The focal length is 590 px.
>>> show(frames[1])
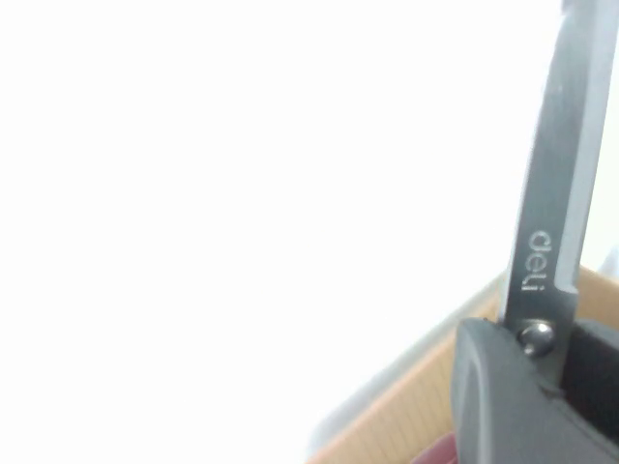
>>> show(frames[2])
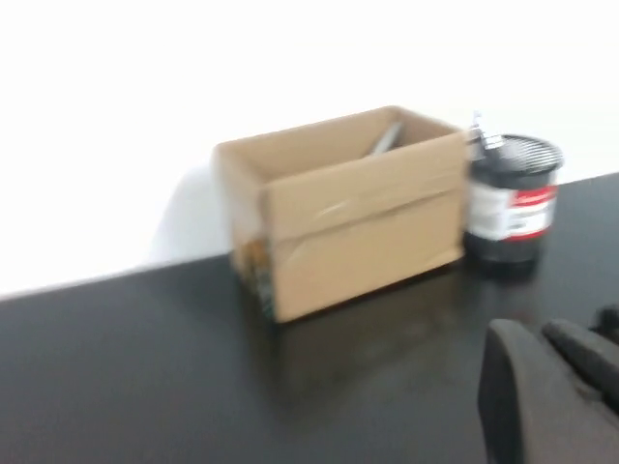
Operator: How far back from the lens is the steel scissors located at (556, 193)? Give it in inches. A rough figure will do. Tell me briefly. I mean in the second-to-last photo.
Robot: 4 in from the camera.
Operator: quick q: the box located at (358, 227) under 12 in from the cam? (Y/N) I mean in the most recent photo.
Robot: N
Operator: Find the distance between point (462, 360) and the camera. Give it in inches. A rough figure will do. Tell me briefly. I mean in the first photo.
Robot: Approximately 4 in.
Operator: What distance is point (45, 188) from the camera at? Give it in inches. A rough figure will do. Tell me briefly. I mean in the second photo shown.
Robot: About 21 in.
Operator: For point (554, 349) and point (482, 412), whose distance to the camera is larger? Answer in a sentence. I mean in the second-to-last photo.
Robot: Point (554, 349) is further.
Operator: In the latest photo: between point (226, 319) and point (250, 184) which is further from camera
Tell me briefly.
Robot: Point (226, 319), by depth.
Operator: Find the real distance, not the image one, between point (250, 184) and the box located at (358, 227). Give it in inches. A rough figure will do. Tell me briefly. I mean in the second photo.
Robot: Around 4 in, point to point.
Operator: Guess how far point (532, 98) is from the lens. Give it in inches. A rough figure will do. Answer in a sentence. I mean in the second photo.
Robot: Point (532, 98) sits about 27 in away.
